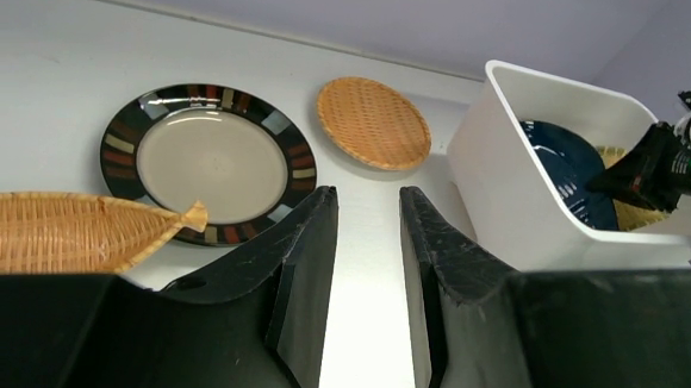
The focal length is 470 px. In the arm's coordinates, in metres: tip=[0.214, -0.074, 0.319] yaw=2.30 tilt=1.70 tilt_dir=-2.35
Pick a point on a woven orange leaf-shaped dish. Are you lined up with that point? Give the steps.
Woven orange leaf-shaped dish: pixel (51, 231)
Spot straight below the gripper: below the image
Gap right in the image ≈ -0.165 m
Gap up in the image ≈ 0.132 m
Image right, in the arm's axes = (cos(yaw), sin(yaw)) = (cos(2.30), sin(2.30)) = (-0.666, 0.746)
Image up, in the arm's axes = (-sin(yaw), cos(yaw)) = (-0.746, -0.666)
Move = gap right × image right + gap up × image up = -0.165 × (-0.666, 0.746) + 0.132 × (-0.746, -0.666) = (0.011, -0.211) m
Target = tip + move = (0.214, -0.074) + (0.011, -0.211) = (0.225, -0.285) m
Distance to move = √(0.011² + (-0.211)²) = 0.211 m
Lined up (within 0.02 m)? 0.211 ≥ 0.02, so no
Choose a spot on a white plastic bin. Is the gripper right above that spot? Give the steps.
White plastic bin: pixel (522, 220)
Spot straight below the gripper: below the image
Gap right in the image ≈ 0.264 m
Gap up in the image ≈ 0.217 m
Image right, in the arm's axes = (cos(yaw), sin(yaw)) = (cos(2.30), sin(2.30)) = (-0.666, 0.746)
Image up, in the arm's axes = (-sin(yaw), cos(yaw)) = (-0.746, -0.666)
Move = gap right × image right + gap up × image up = 0.264 × (-0.666, 0.746) + 0.217 × (-0.746, -0.666) = (-0.338, 0.052) m
Target = tip + move = (0.214, -0.074) + (-0.338, 0.052) = (-0.124, -0.022) m
Distance to move = √((-0.338)² + 0.052²) = 0.342 m
Lined up (within 0.02 m)? 0.342 ≥ 0.02, so no
